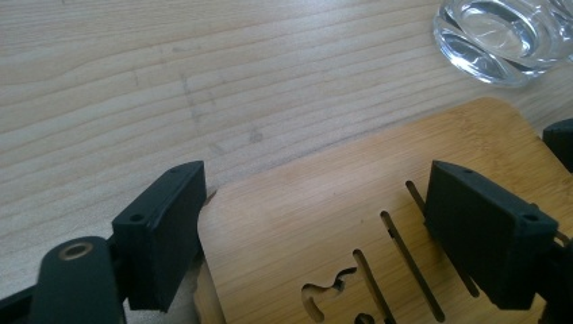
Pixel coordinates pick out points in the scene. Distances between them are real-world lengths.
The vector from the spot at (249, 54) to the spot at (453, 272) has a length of twelve centimetres.
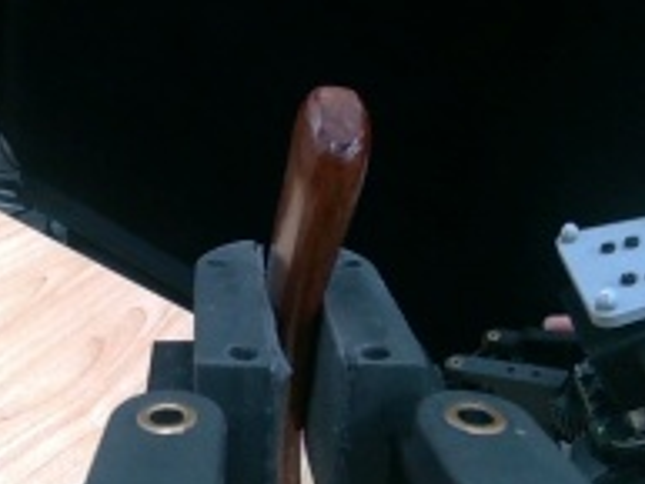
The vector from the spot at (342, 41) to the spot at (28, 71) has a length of sixty-eight centimetres.
